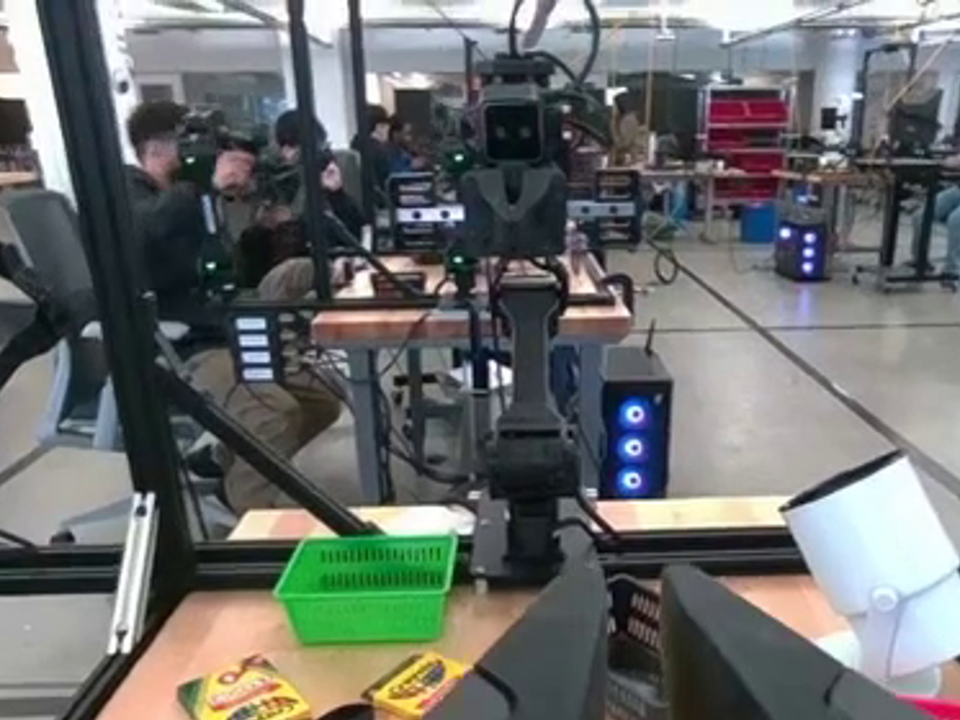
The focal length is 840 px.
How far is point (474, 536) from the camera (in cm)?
88.9
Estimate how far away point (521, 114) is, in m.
0.598
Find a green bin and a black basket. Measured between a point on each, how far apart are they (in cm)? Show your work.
Green bin: pixel (379, 613), depth ~ 73.5 cm
Black basket: pixel (636, 705), depth ~ 61.1 cm
Difference across the image ~ 22.0 cm
Depth difference = 73.5 - 61.1 = 12.4 cm
Total distance = sqrt(difference across the image**2 + depth difference**2) = sqrt(22.0**2 + 12.4**2) = 25.3 cm
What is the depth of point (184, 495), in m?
0.818
